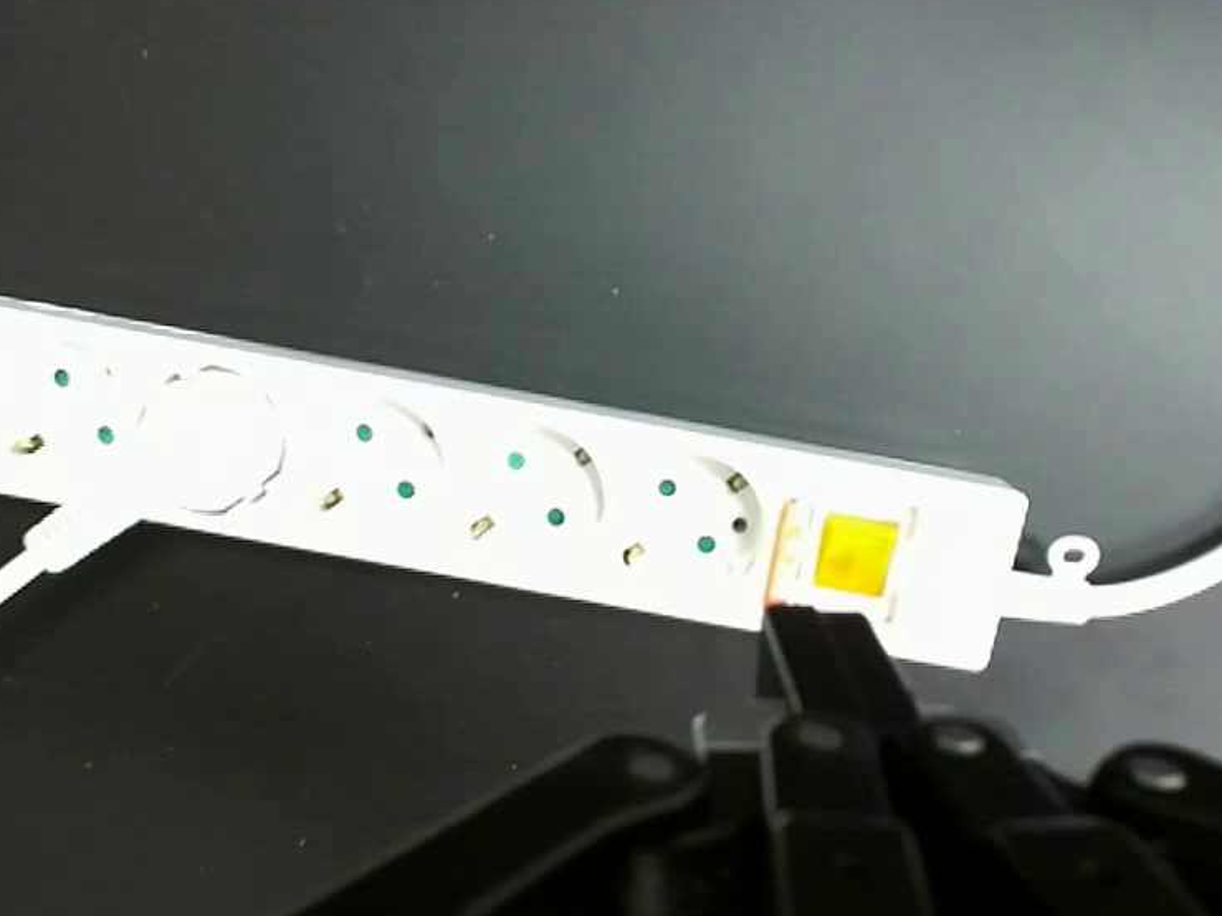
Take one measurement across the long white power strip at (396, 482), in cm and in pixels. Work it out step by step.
Actual size: about 5.4 cm
Opposite edges: (382, 562), (416, 374)
Size in pixels = sqrt((416 - 382)^2 + (562 - 374)^2) = 191 px
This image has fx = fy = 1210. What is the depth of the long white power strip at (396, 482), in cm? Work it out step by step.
Distance = focal length * actual size / size in pixels = 1210 * 5.4 / 191 = 34.2 cm
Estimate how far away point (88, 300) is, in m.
0.353
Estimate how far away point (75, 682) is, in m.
0.377
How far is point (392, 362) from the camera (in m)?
0.352
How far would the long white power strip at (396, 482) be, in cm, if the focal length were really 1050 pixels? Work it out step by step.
Distance = focal length * actual size / size in pixels = 1050 * 5.4 / 191 = 29.7 cm
